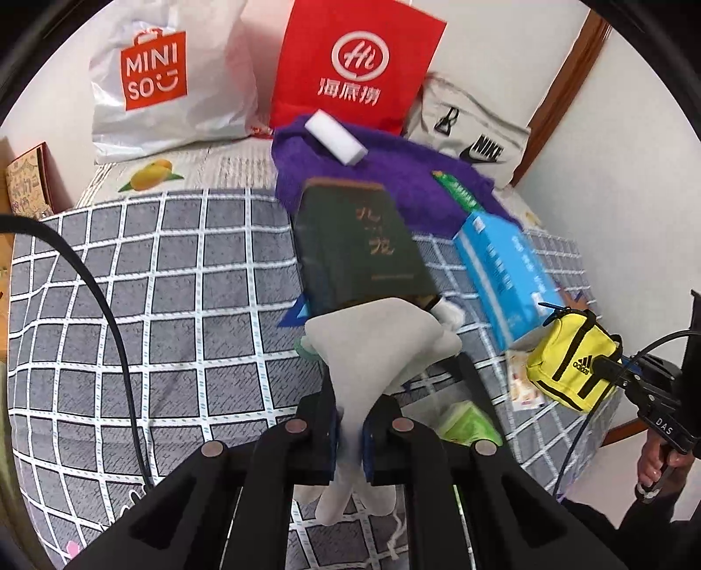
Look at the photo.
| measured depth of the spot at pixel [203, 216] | 8 in |
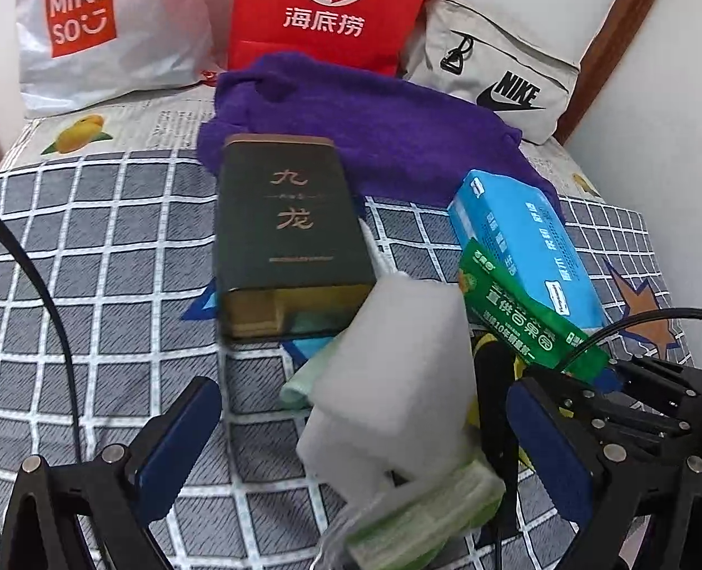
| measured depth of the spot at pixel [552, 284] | 8 in |
